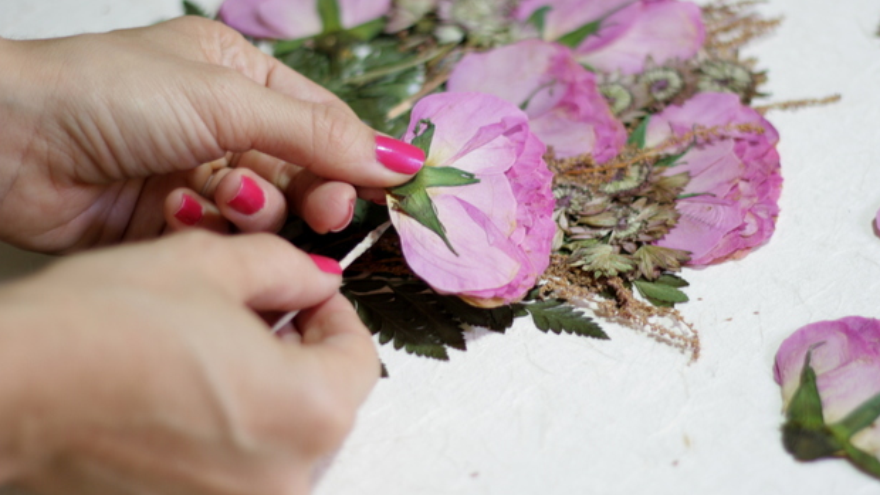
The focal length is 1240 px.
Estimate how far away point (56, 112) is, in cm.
36.2
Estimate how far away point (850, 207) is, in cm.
39.9
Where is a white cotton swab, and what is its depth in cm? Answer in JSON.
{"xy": [342, 264], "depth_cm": 36.3}
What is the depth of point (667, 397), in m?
0.356
